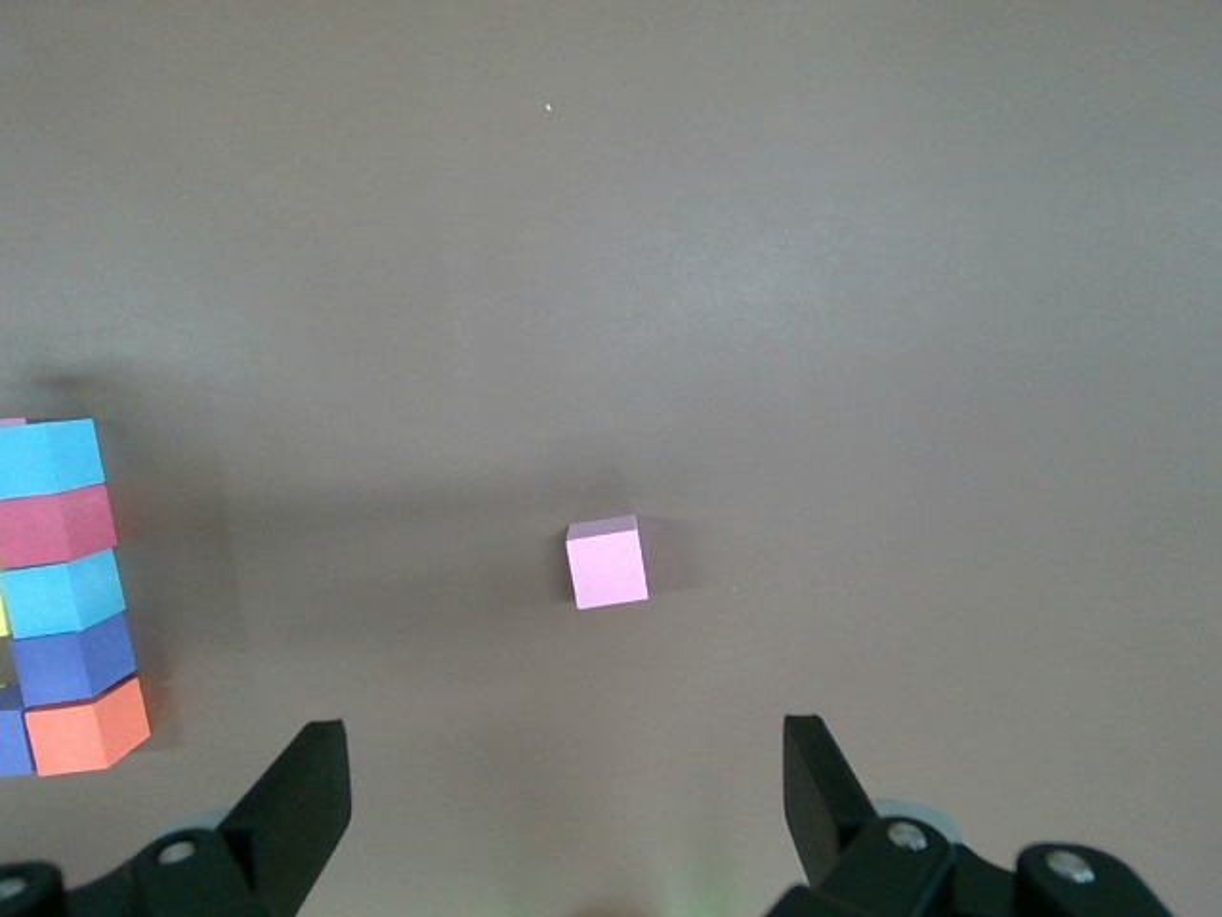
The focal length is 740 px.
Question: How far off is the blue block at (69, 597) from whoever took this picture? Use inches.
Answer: 24 inches, roughly.

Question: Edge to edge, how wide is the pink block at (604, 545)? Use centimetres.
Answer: About 6 centimetres, judging by the image.

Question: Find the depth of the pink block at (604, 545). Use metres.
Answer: 0.61 metres or so.

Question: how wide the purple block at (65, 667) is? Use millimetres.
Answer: My estimate is 57 millimetres.

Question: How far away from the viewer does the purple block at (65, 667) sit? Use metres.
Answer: Maybe 0.63 metres.

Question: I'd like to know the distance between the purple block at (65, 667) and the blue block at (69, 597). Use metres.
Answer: My estimate is 0.06 metres.

